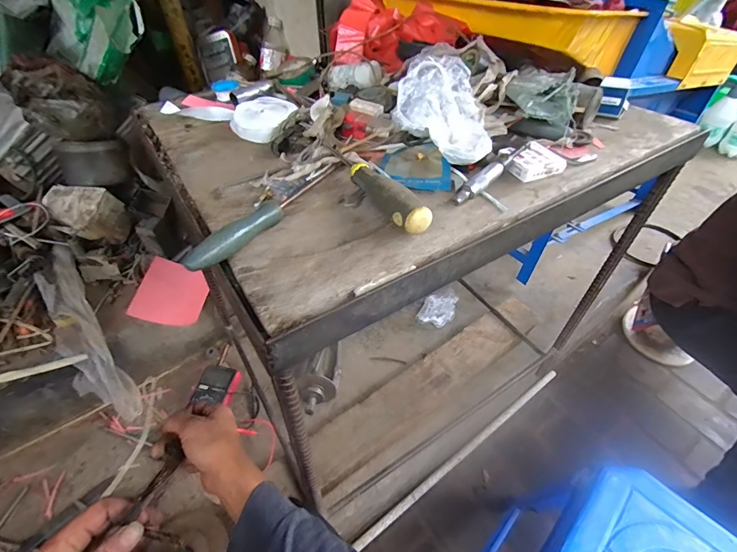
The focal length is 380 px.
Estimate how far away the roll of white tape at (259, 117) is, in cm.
50.5
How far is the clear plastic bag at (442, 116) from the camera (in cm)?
40.2
